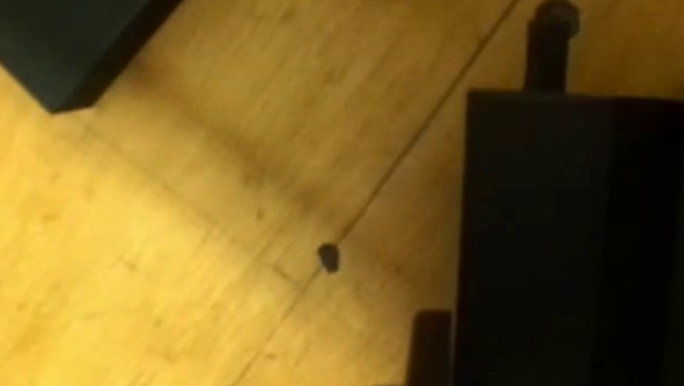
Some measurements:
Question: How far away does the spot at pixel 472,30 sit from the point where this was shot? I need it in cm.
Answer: Looks like 17.1 cm.

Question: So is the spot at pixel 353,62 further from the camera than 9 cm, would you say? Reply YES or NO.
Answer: YES

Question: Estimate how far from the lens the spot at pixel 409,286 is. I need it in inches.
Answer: It's roughly 7.3 in from the lens.

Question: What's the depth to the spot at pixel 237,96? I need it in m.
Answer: 0.189 m or so.

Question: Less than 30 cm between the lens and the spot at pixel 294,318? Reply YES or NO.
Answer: YES

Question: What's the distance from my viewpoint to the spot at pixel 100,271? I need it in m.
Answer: 0.207 m from the camera.

